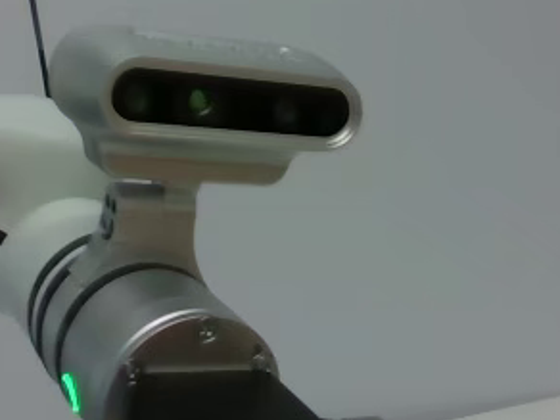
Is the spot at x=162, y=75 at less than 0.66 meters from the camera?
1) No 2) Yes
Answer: 2
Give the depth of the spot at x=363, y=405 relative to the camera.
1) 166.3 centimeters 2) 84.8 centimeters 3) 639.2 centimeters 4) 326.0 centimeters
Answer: 2
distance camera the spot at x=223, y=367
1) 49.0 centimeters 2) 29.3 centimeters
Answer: 2
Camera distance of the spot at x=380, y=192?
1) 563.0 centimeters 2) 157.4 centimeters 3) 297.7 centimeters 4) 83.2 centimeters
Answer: 4
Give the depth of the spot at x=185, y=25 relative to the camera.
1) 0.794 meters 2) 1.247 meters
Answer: 1
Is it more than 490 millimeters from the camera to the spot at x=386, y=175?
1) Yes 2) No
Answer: 1
